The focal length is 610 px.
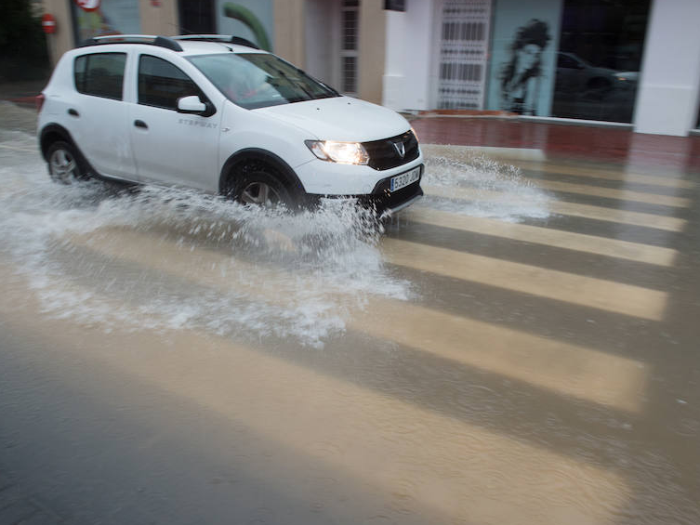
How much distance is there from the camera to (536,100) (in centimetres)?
1382

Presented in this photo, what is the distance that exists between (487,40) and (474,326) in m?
11.5

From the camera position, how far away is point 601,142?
1133 centimetres

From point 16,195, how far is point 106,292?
3.58m

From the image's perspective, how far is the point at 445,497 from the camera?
2.67 m

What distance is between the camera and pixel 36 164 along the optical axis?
9.23 m

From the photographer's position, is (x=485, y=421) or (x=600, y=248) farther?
(x=600, y=248)

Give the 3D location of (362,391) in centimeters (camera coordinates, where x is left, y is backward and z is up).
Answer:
(-7, -343, -72)

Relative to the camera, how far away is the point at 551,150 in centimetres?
1068

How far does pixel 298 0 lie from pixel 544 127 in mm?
7192

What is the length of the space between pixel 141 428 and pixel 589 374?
2.54 m

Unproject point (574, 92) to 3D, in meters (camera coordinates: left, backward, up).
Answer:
(-4.86, -13.37, 3.69)

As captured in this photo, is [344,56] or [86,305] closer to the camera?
[86,305]

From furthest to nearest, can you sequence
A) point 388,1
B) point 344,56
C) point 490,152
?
point 344,56 → point 388,1 → point 490,152

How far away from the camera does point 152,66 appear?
6207mm

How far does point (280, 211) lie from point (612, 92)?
10.1 meters

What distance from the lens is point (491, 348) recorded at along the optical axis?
12.8 ft

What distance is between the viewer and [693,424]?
320 centimetres

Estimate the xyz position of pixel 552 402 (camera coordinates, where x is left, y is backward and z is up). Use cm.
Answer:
(-110, -336, -76)

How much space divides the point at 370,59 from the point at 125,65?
9.38m

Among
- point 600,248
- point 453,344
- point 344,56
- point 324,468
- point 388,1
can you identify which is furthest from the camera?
point 344,56

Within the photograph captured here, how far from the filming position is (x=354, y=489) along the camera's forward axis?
2.71 m

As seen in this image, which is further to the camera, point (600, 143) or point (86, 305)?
point (600, 143)
